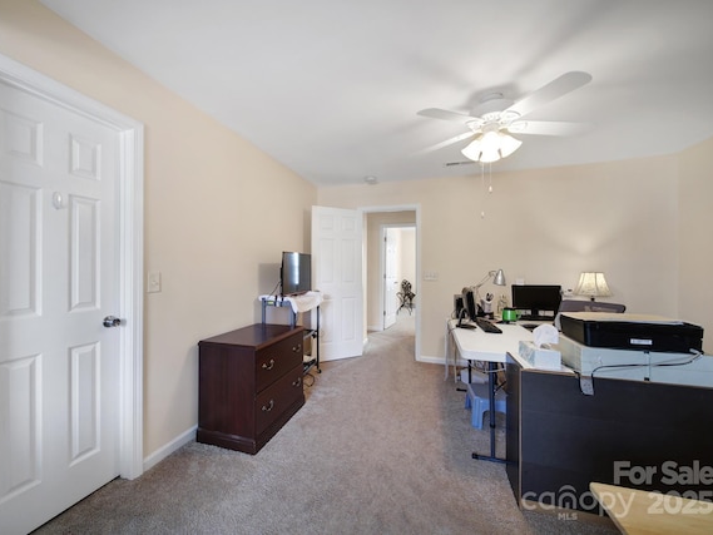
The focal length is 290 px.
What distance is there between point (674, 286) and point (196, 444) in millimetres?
4866

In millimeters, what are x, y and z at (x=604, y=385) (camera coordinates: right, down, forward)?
(1170, 559, 1436)

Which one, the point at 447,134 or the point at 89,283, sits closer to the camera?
the point at 89,283

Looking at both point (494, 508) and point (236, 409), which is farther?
point (236, 409)

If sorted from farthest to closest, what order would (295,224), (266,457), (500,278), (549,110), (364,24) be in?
1. (295,224)
2. (500,278)
3. (549,110)
4. (266,457)
5. (364,24)

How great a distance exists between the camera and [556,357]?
1.50 metres

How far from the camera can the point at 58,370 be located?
1.36 m

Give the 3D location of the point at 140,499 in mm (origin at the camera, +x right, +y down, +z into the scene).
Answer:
(-1172, 1254, 1500)

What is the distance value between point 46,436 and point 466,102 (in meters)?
3.15

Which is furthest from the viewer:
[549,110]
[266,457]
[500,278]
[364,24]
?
[500,278]

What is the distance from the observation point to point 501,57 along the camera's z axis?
1.67m

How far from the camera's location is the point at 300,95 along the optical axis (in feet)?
6.58

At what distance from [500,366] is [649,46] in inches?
90.1

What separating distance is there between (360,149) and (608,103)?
6.41 ft

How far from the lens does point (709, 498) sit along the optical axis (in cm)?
136

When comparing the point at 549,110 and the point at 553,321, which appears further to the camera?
the point at 553,321

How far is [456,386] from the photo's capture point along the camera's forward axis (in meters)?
3.15

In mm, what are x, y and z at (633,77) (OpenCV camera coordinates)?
(1709, -1184, 1888)

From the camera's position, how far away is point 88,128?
1.48m

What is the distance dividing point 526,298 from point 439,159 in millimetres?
1809

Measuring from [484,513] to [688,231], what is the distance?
139 inches

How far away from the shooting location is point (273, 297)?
9.21 feet

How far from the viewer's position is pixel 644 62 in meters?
1.75
